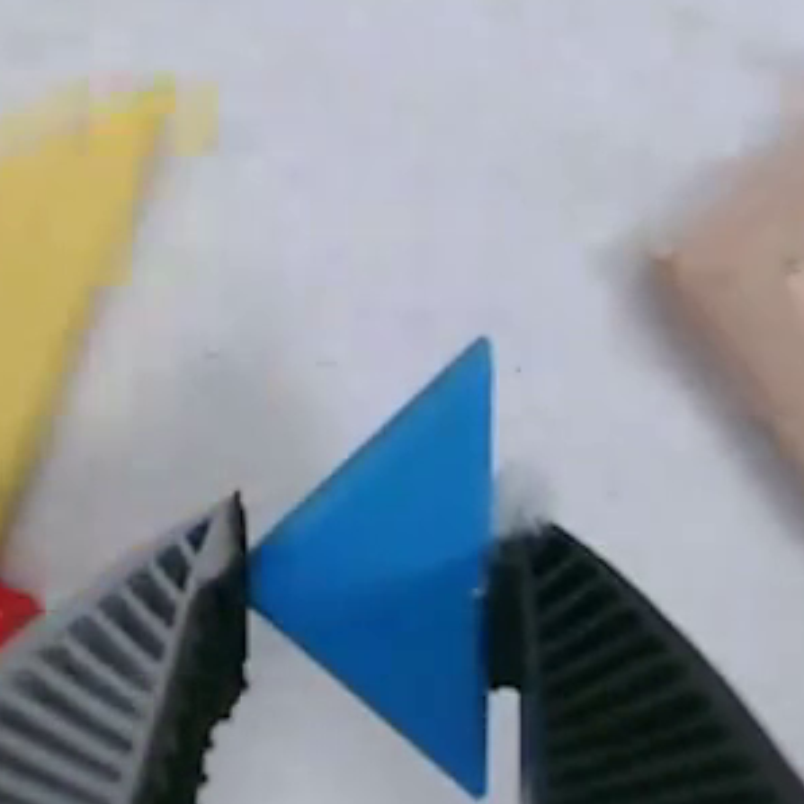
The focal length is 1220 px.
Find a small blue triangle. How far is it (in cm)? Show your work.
Location: (368, 573)
Opposite edges: (252, 563), (481, 567)
Size in the image = √((481 - 252)² + (567 - 563)²) = 229 px
True size ≈ 2.2 cm
Distance = focal length × true size / size in the image = 1220 × 2.2 / 229 = 11.7 cm
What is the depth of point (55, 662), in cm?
9.9
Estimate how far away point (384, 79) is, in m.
0.147
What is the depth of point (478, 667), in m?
0.116
